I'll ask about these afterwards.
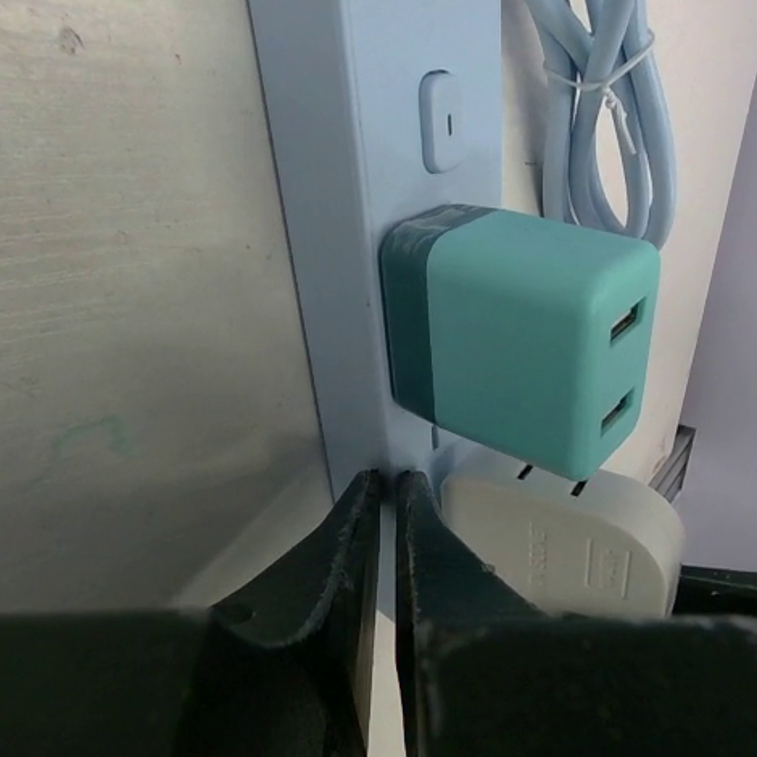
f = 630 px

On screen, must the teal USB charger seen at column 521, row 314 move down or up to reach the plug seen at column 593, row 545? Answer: down
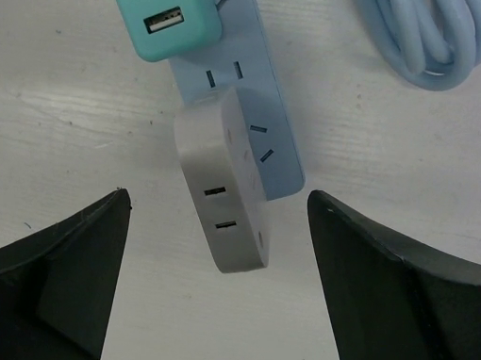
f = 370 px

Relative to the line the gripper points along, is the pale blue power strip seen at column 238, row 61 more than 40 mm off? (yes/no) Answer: no
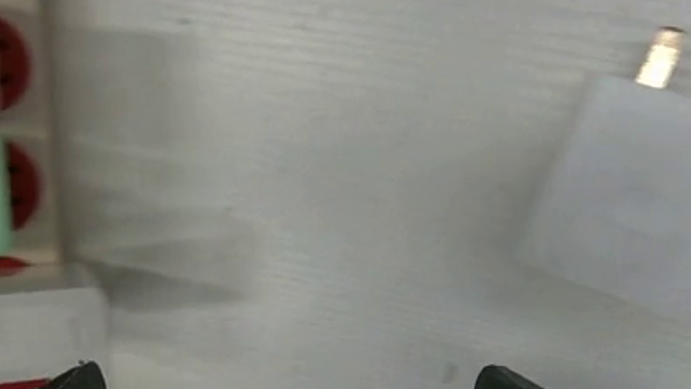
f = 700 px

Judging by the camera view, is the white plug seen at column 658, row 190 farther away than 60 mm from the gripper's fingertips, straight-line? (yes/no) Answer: yes
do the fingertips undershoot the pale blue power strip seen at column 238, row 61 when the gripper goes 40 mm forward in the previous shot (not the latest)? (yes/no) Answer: yes
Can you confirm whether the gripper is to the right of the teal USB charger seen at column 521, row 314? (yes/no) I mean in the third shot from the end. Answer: no
